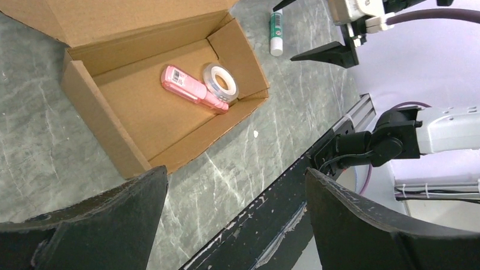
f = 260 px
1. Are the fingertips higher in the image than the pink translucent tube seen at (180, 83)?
No.
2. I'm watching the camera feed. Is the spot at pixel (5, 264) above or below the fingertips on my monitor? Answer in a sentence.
In the 2D image, the spot at pixel (5, 264) is below the fingertips.
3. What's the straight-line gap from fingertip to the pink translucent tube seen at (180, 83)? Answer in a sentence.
The fingertips are 5.9 inches from the pink translucent tube seen at (180, 83).
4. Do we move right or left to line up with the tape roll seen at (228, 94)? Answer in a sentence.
I'm going with left.
